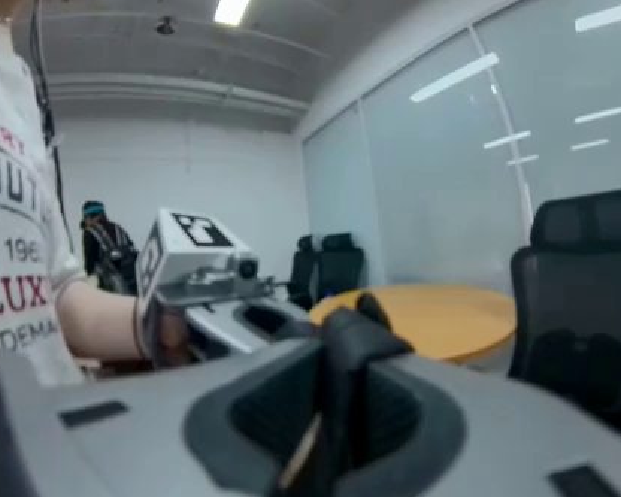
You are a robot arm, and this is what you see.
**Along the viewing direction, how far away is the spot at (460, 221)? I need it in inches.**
Depth: 46.8 in.

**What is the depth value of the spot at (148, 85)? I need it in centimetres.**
That's 163.4 cm.

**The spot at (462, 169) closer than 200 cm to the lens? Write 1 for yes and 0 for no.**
1

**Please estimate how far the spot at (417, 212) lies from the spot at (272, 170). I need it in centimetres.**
That's roughly 183.5 cm.

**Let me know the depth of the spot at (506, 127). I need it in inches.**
Approximately 33.6 in.

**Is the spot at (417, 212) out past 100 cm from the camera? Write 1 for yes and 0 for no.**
1

